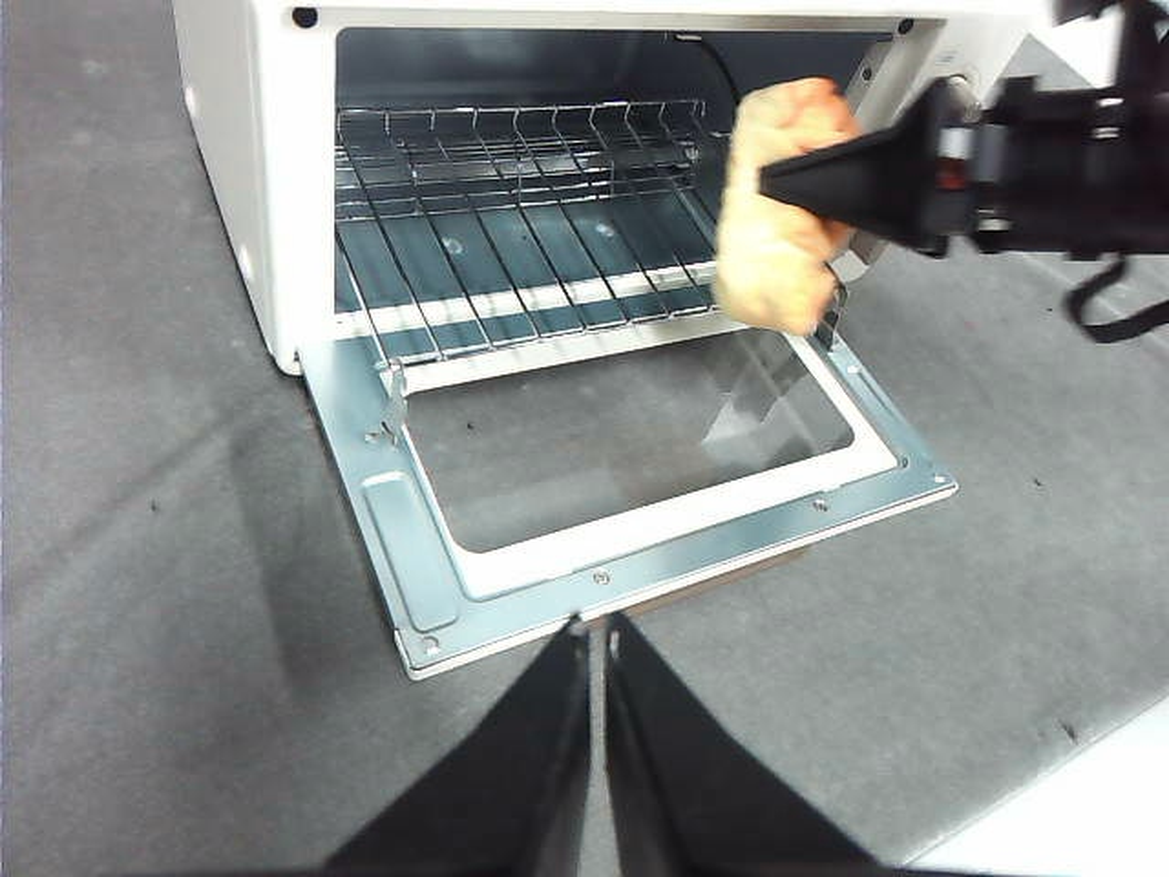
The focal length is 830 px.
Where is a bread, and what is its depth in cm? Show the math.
Location: (784, 203)
Opposite edges: (770, 328), (806, 78)
Span in pixels = sqrt((806 - 770)^2 + (328 - 78)^2) = 253 px
Physical span ≈ 11.1 cm
Distance from the camera = focal length * physical span / span in pixels = 830 * 11.1 / 253 = 36.4 cm
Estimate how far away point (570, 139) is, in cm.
53.8
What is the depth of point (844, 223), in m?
0.36
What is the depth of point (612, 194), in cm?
52.1
